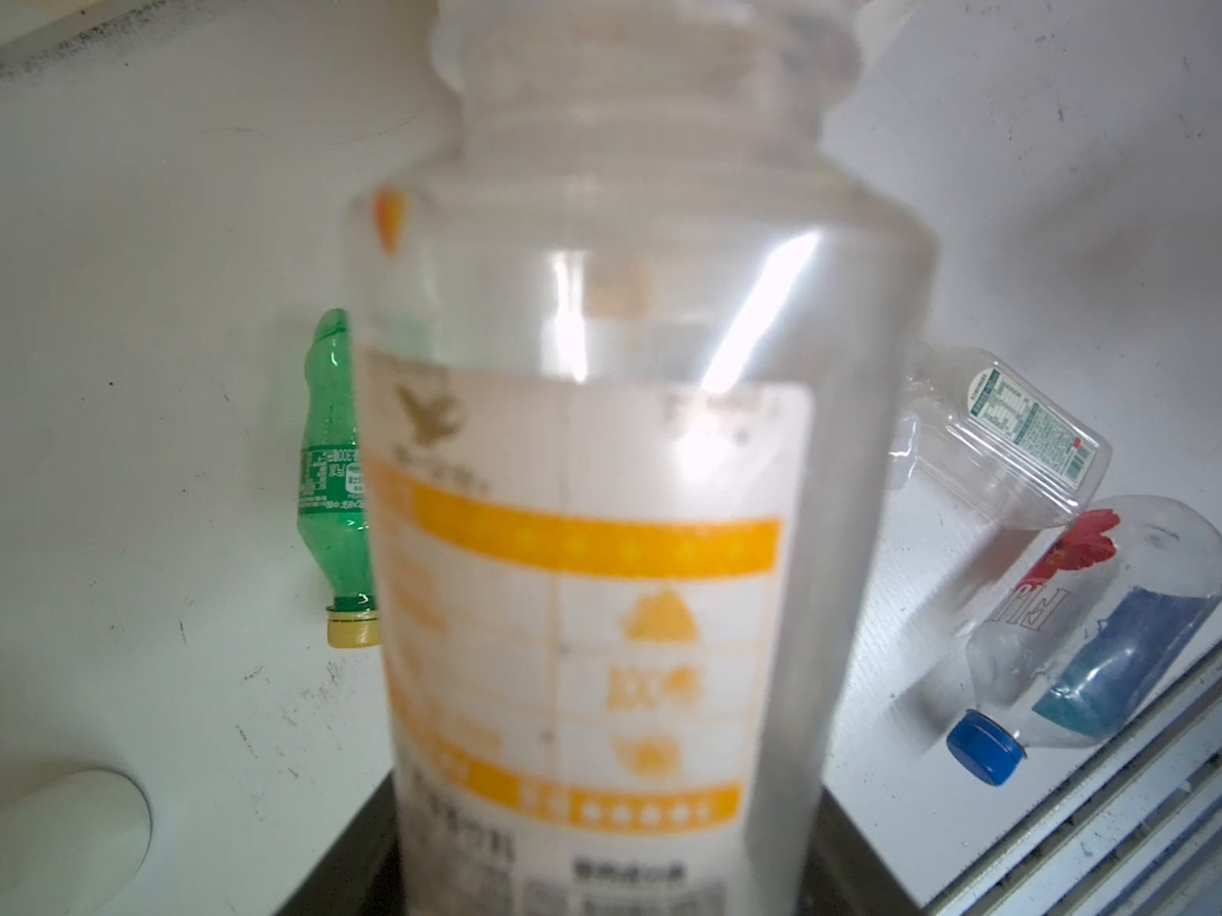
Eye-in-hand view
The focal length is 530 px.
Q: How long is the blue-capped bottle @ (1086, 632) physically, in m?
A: It's 0.183 m long.
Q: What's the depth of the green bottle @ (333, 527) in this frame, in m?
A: Roughly 0.254 m.
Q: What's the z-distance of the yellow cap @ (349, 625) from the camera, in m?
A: 0.261 m or so.
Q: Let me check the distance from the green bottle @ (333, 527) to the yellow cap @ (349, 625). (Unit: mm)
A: The distance is about 47 mm.
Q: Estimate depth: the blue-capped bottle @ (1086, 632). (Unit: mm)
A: The camera is 276 mm from the blue-capped bottle @ (1086, 632).
